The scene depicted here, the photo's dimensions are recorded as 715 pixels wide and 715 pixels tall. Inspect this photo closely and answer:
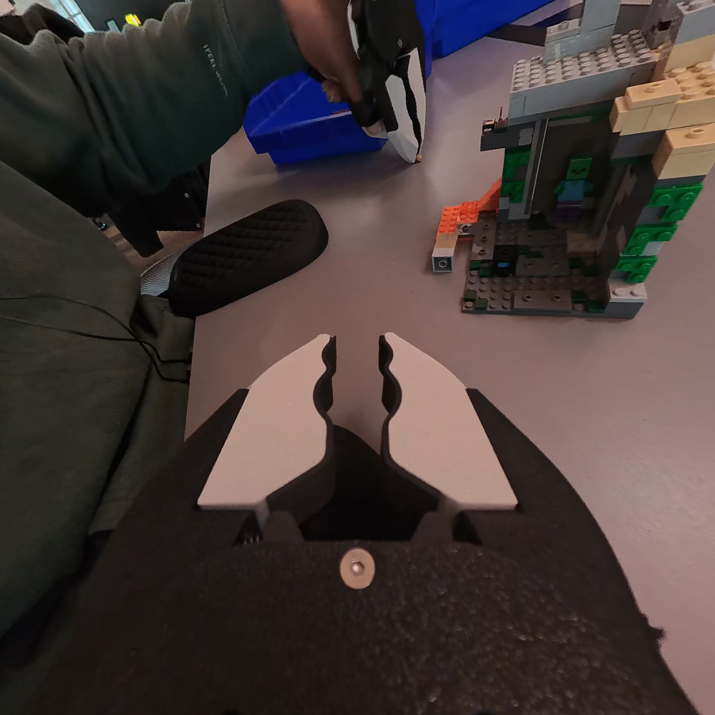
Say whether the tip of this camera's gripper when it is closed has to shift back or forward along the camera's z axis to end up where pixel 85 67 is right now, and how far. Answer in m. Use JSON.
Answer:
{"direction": "forward", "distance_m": 0.158}

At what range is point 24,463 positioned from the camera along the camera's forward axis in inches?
6.31

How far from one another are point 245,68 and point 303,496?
1.400 feet

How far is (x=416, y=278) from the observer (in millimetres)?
248

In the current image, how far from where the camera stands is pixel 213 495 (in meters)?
0.064

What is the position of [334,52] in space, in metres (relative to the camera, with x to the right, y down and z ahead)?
(-0.023, -0.296, 0.290)

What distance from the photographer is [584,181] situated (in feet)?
0.649

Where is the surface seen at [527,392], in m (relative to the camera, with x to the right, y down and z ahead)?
(0.097, 0.020, 0.171)

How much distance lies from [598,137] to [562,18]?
0.534 m

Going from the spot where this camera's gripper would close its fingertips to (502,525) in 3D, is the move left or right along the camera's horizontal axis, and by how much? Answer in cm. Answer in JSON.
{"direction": "right", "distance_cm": 2.8}

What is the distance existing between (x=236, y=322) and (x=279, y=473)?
0.243m

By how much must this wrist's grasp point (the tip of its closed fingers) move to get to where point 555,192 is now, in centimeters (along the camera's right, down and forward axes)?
(13.5, -10.4, 6.1)

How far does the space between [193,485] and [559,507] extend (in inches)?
3.09

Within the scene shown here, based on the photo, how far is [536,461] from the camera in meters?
0.072

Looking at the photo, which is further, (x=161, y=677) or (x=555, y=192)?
(x=555, y=192)

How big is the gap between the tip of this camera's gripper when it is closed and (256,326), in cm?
15.9

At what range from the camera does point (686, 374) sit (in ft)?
0.504

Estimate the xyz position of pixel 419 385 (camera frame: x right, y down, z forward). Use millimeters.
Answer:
(20, 9, 96)

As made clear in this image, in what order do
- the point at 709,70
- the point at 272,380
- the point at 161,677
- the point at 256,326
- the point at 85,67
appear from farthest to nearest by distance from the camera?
the point at 85,67 > the point at 256,326 > the point at 709,70 > the point at 272,380 > the point at 161,677

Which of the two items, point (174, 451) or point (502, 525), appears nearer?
point (502, 525)

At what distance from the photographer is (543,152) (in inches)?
8.13

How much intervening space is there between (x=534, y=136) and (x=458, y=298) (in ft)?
0.367

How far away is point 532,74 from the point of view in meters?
0.175

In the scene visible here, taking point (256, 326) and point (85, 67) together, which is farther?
point (85, 67)

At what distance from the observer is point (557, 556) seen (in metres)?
0.055

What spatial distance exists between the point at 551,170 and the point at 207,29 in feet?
1.146

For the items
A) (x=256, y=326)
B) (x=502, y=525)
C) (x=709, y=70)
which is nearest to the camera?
(x=502, y=525)
